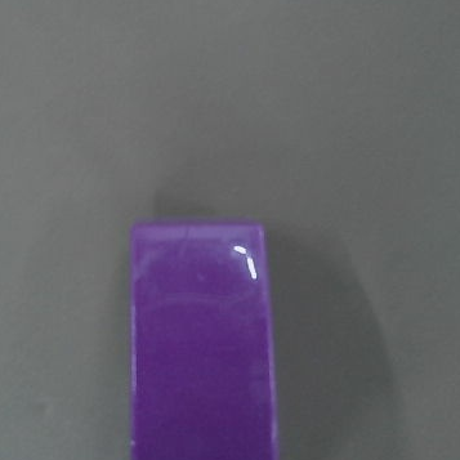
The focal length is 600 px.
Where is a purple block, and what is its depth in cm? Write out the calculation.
Pixel: (202, 345)
Endpoints: (133, 370), (272, 370)
Apparent span = 272 - 133 = 139 px
Actual span ~ 3.0 cm
Distance from the camera = focal length * actual span / apparent span = 600 * 3.0 / 139 = 12.9 cm
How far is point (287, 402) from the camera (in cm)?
17.0
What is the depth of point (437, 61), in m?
0.165
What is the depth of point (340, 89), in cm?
16.6
